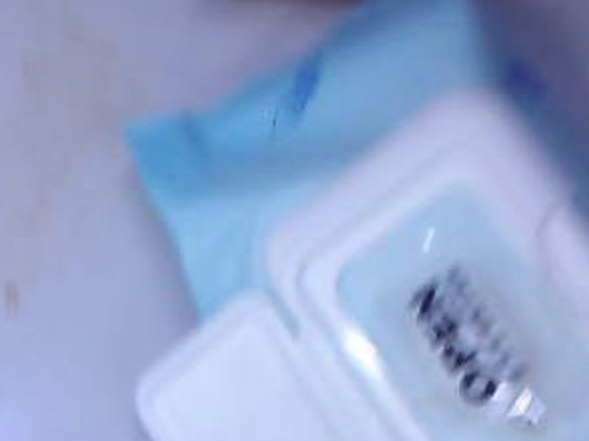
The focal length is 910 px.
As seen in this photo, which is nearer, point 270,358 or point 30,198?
point 270,358

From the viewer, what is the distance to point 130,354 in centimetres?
31.7

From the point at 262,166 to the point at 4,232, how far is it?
0.373ft

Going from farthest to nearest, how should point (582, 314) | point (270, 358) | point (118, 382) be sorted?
point (118, 382) > point (270, 358) > point (582, 314)

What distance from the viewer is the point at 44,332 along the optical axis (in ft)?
1.060

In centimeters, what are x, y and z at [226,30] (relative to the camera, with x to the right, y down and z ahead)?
(-2.5, -6.9, 33.7)

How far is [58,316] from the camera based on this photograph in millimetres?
324

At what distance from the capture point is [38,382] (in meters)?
0.319

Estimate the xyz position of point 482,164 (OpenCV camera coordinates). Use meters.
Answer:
(0.048, -0.014, 0.246)

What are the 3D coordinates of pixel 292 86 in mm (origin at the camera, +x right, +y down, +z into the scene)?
(-1, -42, 294)

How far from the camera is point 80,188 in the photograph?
1.091ft

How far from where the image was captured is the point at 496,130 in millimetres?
246

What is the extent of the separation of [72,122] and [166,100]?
3.7 cm

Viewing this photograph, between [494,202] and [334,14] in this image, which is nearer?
[494,202]

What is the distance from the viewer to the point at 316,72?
0.953ft

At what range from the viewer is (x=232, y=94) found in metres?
0.308

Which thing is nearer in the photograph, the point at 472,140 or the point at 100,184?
the point at 472,140

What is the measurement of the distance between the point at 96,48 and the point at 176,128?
2.43 inches

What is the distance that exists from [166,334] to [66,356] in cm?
3.8

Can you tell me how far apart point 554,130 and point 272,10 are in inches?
4.44

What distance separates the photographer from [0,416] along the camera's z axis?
0.319 meters

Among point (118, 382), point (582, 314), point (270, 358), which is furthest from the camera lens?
point (118, 382)

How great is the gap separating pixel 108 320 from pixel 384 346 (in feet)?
0.377
